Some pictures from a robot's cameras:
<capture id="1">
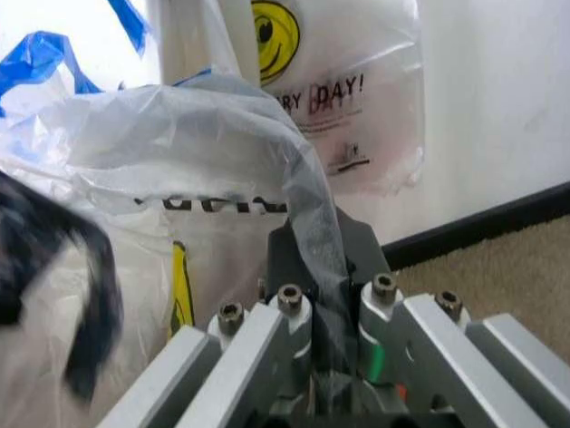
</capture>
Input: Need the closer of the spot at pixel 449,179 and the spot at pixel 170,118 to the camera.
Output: the spot at pixel 170,118
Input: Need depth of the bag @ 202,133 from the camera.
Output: around 13.5 cm
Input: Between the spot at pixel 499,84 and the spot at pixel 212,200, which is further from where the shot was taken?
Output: the spot at pixel 499,84
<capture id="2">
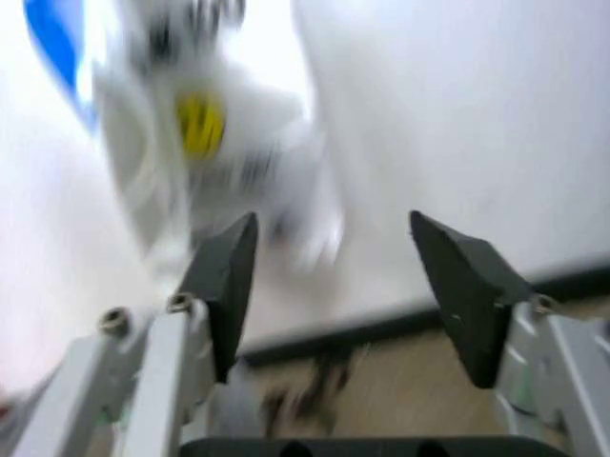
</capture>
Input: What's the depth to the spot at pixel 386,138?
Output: around 38.6 cm
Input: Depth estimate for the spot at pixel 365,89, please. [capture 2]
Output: around 36.3 cm
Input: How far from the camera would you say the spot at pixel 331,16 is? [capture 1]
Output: around 28.4 cm
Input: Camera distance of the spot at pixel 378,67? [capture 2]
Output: around 35.4 cm
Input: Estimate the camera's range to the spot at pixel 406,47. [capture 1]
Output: around 28.8 cm
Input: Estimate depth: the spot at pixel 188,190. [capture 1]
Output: around 14.2 cm
